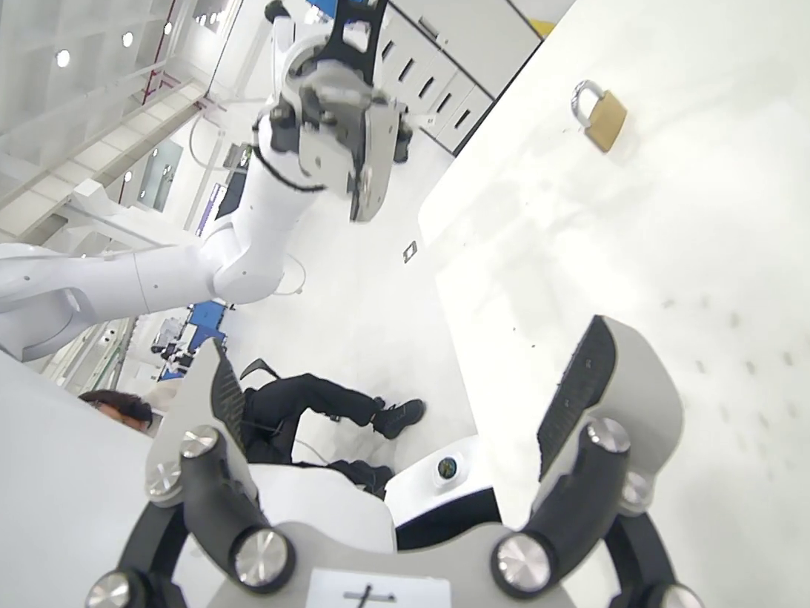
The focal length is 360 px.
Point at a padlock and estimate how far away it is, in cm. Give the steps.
Position in the image: (602, 117)
Edge pixels: (581, 128), (616, 97)
Span in the image = √((616 − 581)² + (128 − 97)²) = 47 px
Physical span ≈ 4.4 cm
Distance from the camera = focal length × physical span / span in the image = 360 × 4.4 / 47 = 33.7 cm
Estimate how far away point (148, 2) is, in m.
4.234
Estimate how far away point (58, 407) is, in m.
0.313
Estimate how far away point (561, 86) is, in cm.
43.3
